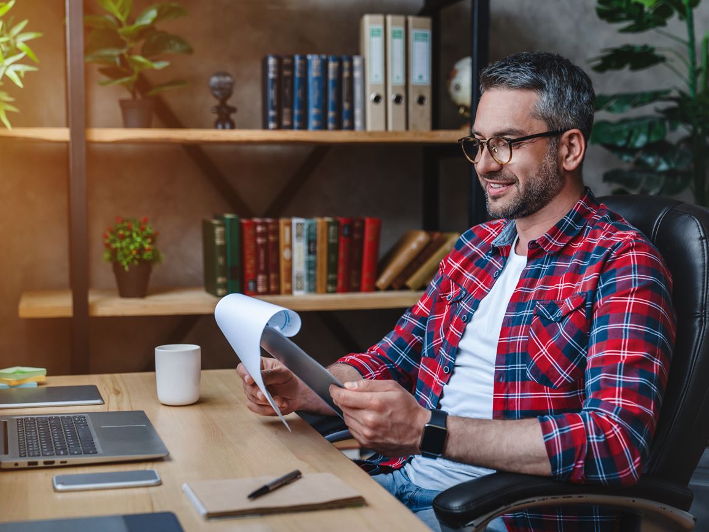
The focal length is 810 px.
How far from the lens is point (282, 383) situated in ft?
4.55

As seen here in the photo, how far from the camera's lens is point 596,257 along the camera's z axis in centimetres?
134

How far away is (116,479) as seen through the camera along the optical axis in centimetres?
100

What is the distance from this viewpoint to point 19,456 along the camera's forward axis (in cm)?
107

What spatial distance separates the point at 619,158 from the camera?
297 cm

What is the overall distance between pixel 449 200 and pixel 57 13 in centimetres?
144

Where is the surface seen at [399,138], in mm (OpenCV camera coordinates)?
(136, -386, 2461)

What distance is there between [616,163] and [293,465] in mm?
2296

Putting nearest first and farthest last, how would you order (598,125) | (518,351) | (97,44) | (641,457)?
(641,457) → (518,351) → (97,44) → (598,125)

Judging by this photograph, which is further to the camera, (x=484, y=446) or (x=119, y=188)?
(x=119, y=188)

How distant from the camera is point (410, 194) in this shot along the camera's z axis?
2912 millimetres

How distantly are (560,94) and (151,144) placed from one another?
1.58 m

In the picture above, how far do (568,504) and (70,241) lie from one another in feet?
5.30

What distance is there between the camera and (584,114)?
1.50 metres

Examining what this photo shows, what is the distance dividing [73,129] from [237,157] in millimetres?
644

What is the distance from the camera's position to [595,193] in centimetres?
304

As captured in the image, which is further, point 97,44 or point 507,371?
point 97,44

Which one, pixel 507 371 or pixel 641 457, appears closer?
pixel 641 457

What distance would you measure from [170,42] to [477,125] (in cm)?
119

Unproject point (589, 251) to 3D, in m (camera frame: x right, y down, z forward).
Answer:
(0.40, -0.02, 1.39)

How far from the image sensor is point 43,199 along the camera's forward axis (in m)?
2.57

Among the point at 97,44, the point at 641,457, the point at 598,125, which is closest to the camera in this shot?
the point at 641,457

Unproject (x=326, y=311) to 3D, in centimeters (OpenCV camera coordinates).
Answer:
(-10, 16, 289)
